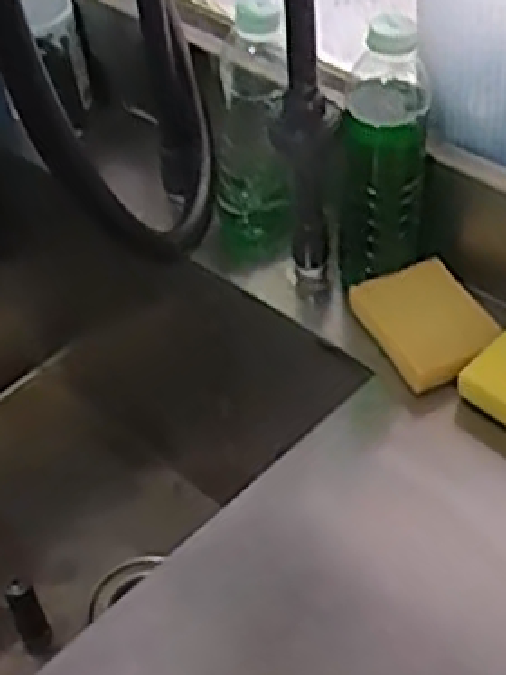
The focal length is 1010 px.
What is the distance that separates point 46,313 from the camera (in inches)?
48.31

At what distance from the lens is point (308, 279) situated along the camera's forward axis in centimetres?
82.7

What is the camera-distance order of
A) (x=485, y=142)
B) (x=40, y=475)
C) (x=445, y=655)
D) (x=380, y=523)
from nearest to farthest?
(x=445, y=655), (x=380, y=523), (x=485, y=142), (x=40, y=475)

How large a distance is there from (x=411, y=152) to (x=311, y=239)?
0.118 metres

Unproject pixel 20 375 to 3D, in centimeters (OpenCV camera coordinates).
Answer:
(-28.7, 4.8, 126.0)

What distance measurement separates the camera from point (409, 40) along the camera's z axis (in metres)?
0.673

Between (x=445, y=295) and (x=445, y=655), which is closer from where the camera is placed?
(x=445, y=655)

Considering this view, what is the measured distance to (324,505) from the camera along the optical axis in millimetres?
681

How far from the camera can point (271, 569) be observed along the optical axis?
24.37 inches

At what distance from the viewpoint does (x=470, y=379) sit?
69.5cm

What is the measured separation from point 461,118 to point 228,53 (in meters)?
0.176

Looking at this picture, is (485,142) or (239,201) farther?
(239,201)

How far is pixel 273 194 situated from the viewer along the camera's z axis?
0.829m

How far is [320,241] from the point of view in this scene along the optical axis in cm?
79.6

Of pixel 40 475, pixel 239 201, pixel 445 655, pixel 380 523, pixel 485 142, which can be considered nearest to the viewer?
pixel 445 655

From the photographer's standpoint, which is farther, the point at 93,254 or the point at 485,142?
the point at 93,254

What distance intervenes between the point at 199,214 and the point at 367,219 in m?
0.135

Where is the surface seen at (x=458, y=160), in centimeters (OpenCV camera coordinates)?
(15.2, -13.0, 75.3)

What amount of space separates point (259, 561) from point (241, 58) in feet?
1.203

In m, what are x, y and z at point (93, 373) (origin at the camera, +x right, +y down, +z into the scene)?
(-0.196, 0.045, 1.248)

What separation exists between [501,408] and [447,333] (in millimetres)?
69

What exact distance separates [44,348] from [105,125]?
1.064 ft

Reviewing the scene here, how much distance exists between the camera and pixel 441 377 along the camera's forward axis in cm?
71.0
